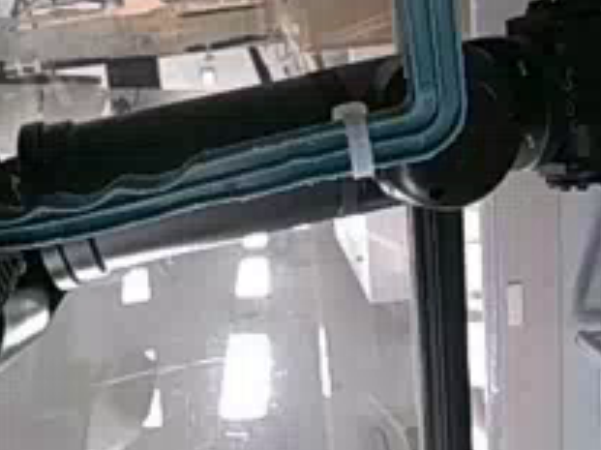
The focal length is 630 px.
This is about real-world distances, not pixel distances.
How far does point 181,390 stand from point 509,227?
0.301 m

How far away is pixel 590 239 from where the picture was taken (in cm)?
51.5

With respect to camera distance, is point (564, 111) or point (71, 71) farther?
point (71, 71)

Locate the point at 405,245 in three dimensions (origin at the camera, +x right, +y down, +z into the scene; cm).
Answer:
(8.3, 1.7, 53.2)

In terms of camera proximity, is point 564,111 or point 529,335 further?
point 529,335

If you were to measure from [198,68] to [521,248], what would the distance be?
29.0 centimetres

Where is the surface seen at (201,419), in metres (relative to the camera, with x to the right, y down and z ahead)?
(-0.088, 0.173, 0.549)

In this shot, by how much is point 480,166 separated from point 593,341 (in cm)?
26.4

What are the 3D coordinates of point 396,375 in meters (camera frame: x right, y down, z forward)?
(0.080, 0.130, 0.553)

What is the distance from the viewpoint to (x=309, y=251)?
52.9 centimetres

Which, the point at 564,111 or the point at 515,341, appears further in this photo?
the point at 515,341

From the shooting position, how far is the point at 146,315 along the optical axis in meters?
0.528

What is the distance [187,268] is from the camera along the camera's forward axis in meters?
0.524

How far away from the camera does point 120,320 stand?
1.729 feet

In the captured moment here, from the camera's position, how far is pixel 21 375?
527 millimetres

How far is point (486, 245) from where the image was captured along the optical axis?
0.514m

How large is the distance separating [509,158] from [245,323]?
0.979 ft

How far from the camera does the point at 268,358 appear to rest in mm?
543

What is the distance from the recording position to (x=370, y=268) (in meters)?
0.534

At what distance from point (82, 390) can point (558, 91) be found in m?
0.434

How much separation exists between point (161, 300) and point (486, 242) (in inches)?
10.52
